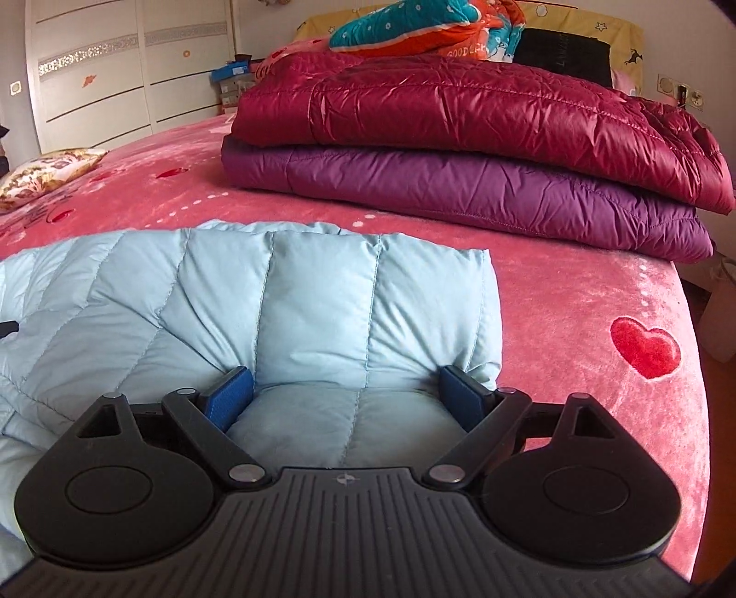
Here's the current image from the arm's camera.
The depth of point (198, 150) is 0.47 metres.
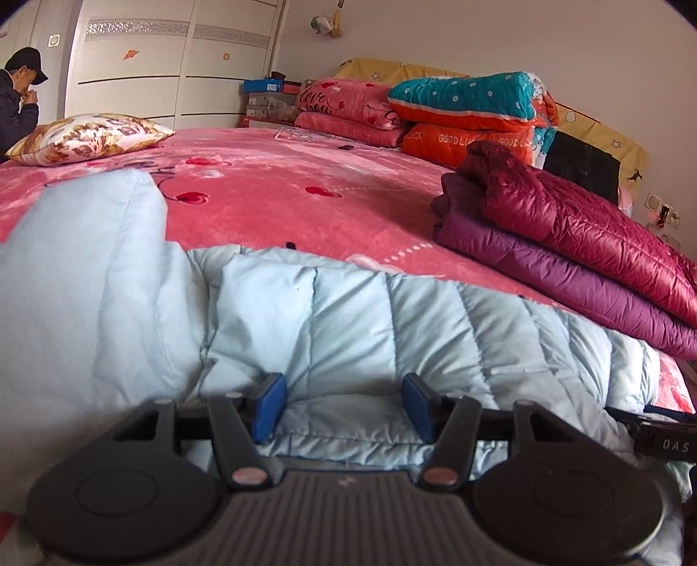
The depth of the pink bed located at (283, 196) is 0.40 metres.
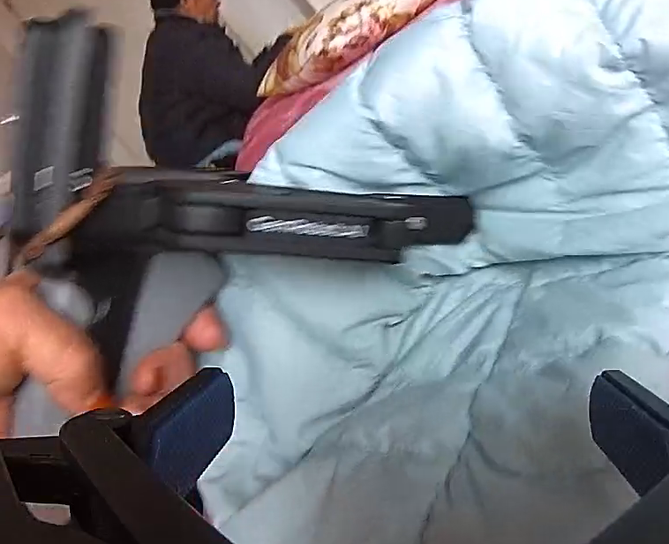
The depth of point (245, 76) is 1.71 metres.
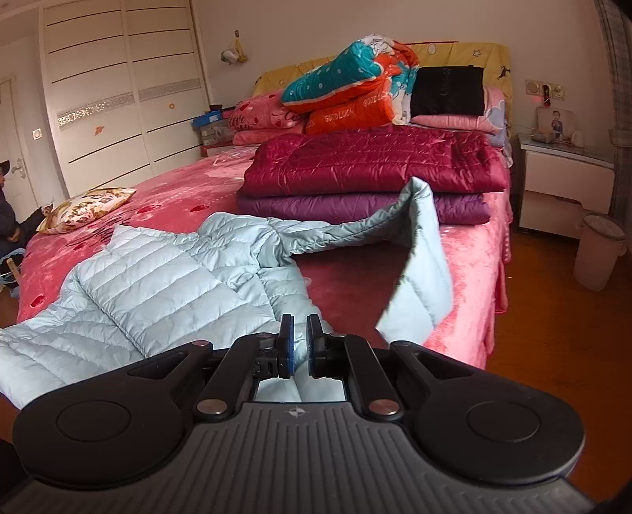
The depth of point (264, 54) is 2.00 metres.
